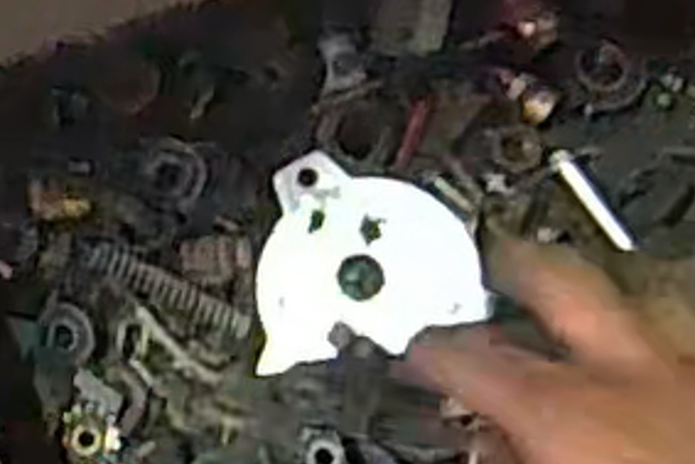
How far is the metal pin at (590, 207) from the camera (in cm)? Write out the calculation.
Endpoints: (554, 151), (631, 253)
Real size: about 4.2 cm
Size in pixels = sqrt((631 - 554)^2 + (253 - 151)^2) = 128 px
Focal length: about 1470 px
Depth = focal length * real size / size in pixels = 1470 * 4.2 / 128 = 48.2 cm
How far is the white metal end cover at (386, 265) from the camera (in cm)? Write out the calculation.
Endpoints: (254, 290), (489, 292)
Real size: about 7.7 cm
Size in pixels = sqrt((489 - 254)^2 + (292 - 290)^2) = 235 px
Depth = focal length * real size / size in pixels = 1470 * 7.7 / 235 = 48.2 cm
